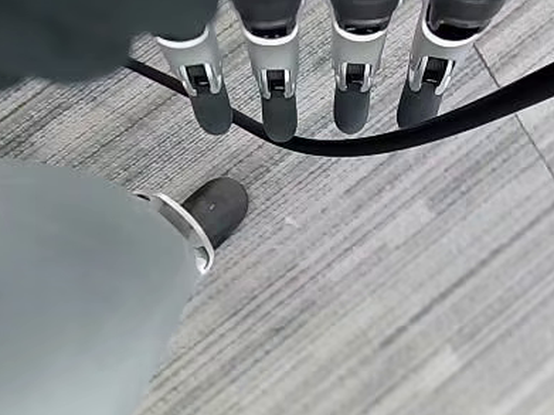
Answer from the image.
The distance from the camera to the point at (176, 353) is 56.2 cm.
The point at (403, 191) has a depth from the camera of 59.8 cm.
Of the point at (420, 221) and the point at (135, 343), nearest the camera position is the point at (135, 343).
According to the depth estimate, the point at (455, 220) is 61.3 cm from the camera.
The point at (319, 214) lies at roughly 58.2 cm from the camera.
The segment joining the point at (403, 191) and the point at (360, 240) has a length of 8.4 cm.
